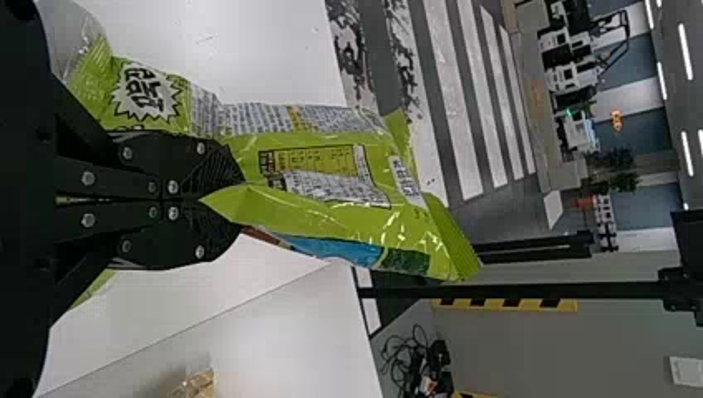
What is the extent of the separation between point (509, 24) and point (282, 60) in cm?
631.2

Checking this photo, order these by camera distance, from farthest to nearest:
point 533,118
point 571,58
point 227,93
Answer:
point 571,58, point 533,118, point 227,93

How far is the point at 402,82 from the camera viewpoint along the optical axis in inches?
94.74

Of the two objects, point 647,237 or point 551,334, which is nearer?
point 551,334

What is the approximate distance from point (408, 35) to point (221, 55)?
98.51 inches

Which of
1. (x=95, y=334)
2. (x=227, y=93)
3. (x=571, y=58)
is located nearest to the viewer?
(x=95, y=334)

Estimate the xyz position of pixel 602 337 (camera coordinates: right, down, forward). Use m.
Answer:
(1.188, 0.678, 1.727)

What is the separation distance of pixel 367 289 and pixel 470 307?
2.812 ft

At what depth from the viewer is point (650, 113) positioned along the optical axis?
11.308 m

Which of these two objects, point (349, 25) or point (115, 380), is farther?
point (349, 25)

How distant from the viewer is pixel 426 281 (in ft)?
7.241

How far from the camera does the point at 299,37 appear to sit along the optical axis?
1.566ft

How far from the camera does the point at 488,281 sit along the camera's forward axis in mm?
2281

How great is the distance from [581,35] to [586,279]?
27.169 ft

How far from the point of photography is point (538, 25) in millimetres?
5751

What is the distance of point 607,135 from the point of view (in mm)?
11979

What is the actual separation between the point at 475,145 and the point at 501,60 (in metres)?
2.203

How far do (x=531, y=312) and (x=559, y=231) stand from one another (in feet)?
18.819

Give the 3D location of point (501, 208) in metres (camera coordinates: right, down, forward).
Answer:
(1.532, 0.113, 3.817)

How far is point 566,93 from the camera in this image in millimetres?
8743

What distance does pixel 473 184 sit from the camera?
3215mm

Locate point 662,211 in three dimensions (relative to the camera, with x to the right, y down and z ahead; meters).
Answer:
(9.712, 0.446, 11.359)

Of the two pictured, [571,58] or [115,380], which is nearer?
[115,380]
